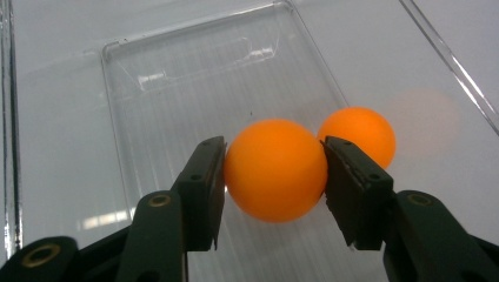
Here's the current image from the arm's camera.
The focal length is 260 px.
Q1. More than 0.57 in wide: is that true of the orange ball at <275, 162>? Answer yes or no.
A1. yes

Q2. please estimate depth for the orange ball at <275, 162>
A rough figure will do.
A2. 3 in

